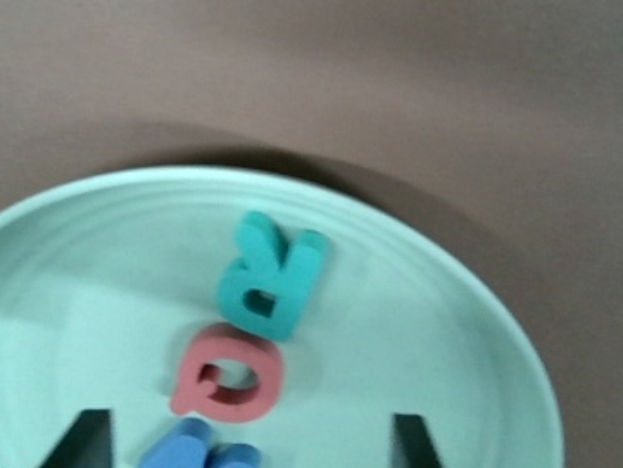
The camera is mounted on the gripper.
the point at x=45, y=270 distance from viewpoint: 7.8 inches
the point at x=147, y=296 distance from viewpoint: 8.0 inches
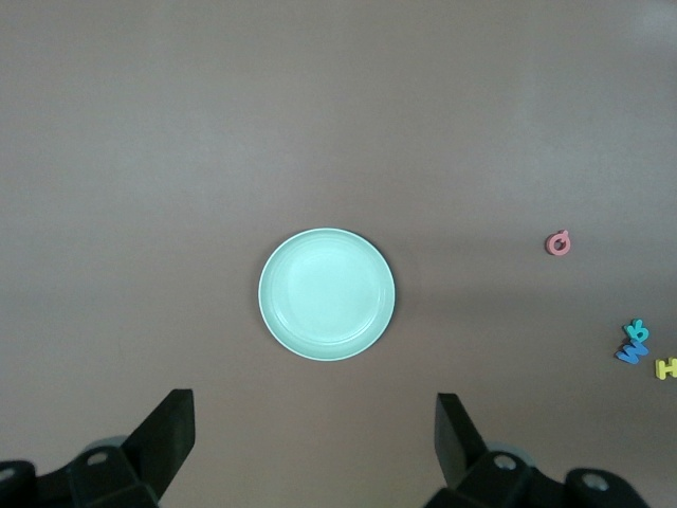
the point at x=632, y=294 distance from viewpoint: 24.8 inches
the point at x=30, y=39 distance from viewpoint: 22.4 inches
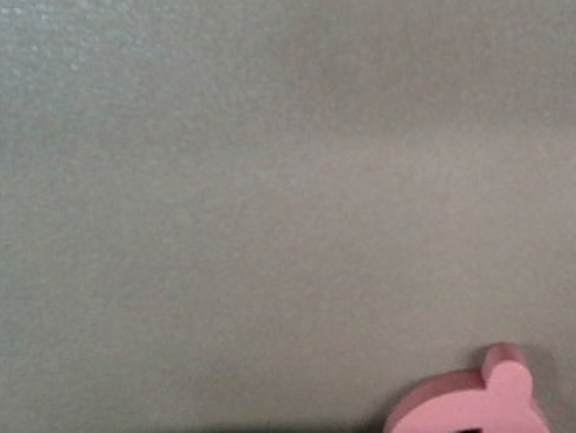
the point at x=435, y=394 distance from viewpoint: 5.4 inches
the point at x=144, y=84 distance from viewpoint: 5.4 inches
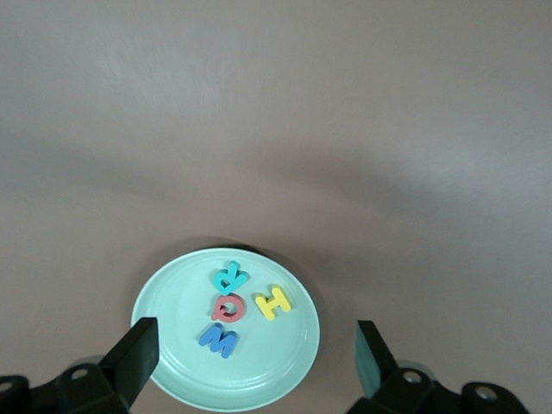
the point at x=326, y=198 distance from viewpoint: 13.6 inches
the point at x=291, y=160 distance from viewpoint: 13.2 inches
